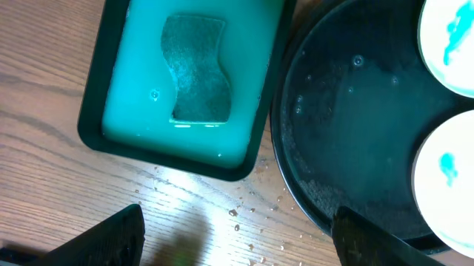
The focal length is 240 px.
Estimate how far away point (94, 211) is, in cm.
28.7
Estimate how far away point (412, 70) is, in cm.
30.8
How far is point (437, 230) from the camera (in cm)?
30.7
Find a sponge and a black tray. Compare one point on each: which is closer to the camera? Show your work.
Sponge: at (191, 33), depth ~ 25.6 cm
Black tray: at (363, 103), depth ~ 30.5 cm
Depths: 25.6 < 30.5
Closer: sponge
